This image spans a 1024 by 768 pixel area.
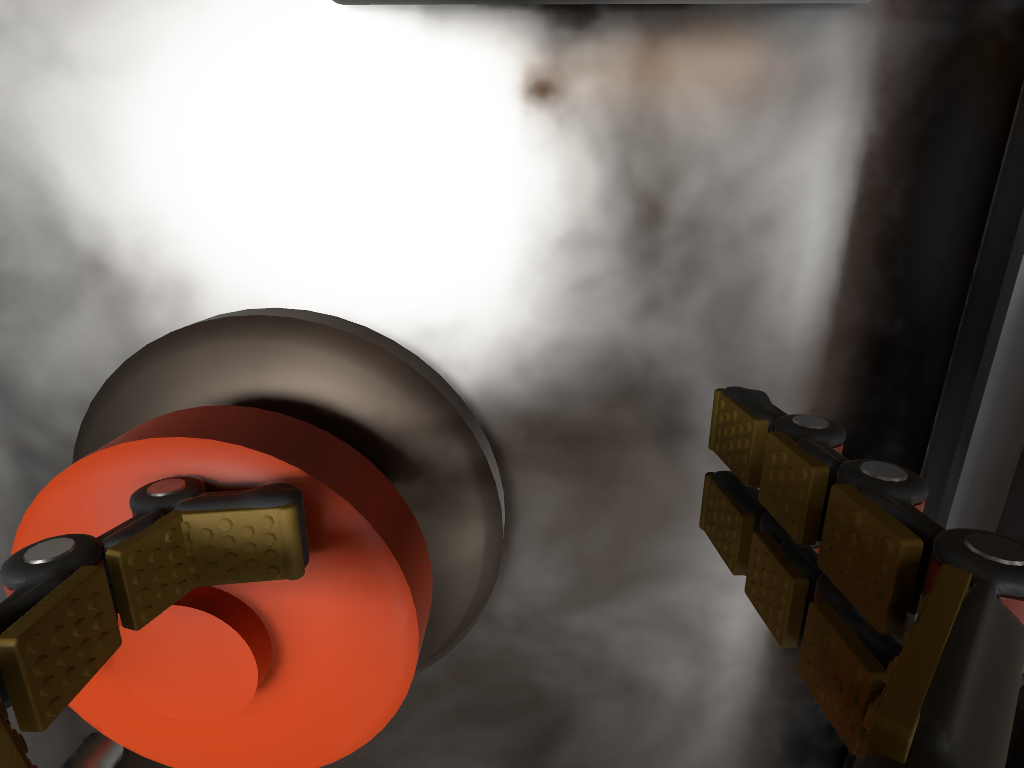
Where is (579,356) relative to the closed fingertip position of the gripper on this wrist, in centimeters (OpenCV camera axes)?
(2.8, -3.2, 2.4)

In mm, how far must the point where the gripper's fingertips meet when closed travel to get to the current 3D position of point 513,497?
45

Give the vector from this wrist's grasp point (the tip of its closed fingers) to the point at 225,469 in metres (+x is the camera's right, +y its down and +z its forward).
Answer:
(-0.061, -0.003, -0.030)

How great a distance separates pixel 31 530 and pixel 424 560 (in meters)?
0.098

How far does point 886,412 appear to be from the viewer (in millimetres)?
193

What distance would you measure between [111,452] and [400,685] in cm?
9.4

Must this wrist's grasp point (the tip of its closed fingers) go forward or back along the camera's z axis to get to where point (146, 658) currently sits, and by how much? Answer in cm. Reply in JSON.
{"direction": "back", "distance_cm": 2.6}

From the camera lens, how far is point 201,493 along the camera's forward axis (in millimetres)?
132

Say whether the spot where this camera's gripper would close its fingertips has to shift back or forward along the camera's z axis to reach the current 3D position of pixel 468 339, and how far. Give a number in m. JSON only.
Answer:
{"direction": "forward", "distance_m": 0.023}

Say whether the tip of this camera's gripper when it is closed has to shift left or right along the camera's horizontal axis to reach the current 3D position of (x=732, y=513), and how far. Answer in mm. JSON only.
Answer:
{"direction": "right", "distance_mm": 64}

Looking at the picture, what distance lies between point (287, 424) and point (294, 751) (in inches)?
3.64

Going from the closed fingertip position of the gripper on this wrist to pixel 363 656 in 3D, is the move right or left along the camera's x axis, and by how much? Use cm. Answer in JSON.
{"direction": "left", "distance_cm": 3.3}

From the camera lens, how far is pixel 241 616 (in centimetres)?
14.3

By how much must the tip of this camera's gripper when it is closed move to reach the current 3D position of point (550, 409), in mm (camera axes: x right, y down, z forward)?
(19, -14, 30)

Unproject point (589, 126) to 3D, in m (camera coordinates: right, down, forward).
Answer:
(0.023, -0.075, 0.170)

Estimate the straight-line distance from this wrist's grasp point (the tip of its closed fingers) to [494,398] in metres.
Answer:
0.035

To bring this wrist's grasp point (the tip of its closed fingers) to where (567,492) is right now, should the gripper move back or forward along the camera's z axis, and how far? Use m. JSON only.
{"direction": "forward", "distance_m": 0.039}

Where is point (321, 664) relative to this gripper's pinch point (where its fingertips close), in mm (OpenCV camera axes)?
(-44, 50, -15)

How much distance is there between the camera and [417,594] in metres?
0.156

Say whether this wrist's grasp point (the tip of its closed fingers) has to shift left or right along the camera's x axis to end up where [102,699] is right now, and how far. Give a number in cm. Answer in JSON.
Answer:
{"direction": "left", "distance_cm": 10.6}
